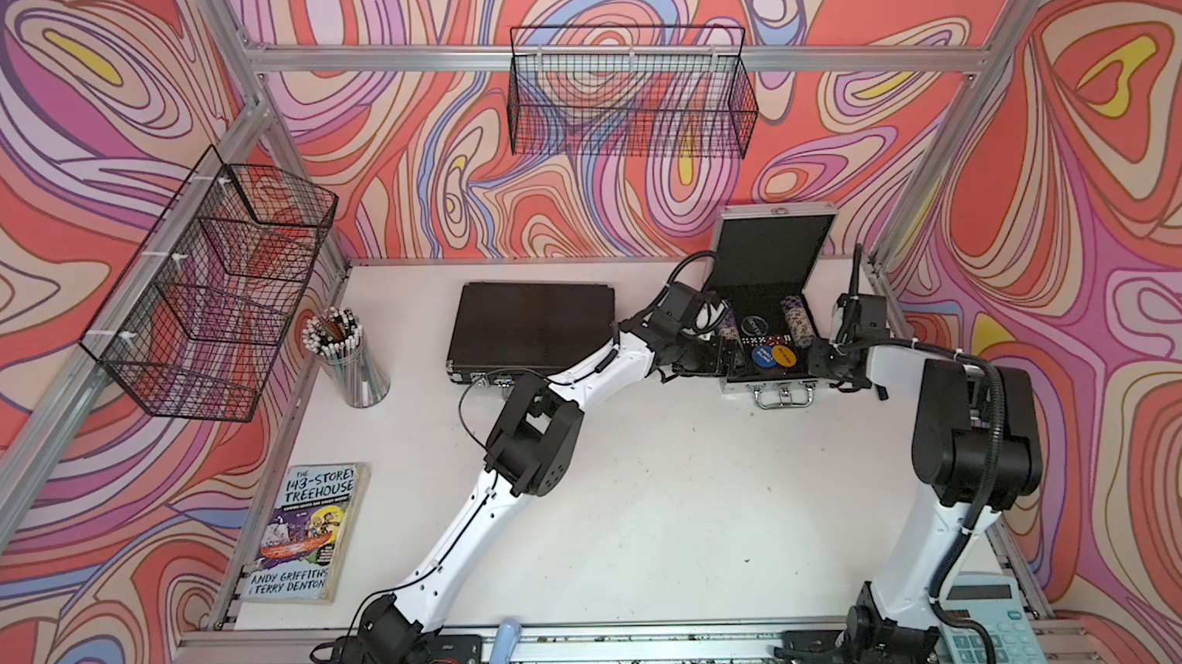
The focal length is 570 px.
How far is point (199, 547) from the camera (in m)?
0.817
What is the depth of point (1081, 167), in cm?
75.8
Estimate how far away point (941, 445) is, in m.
0.543
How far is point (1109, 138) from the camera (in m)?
0.720
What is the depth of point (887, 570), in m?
0.657
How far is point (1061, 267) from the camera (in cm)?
78.7
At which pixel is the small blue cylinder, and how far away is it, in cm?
(509, 632), 74.1 cm
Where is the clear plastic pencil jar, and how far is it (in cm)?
(333, 332), 91.1 cm
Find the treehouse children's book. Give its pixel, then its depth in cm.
(310, 530), 83.4 cm
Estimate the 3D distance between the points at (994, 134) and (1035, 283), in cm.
28.2
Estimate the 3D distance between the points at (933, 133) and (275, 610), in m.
1.323
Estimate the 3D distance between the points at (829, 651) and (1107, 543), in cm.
38.0
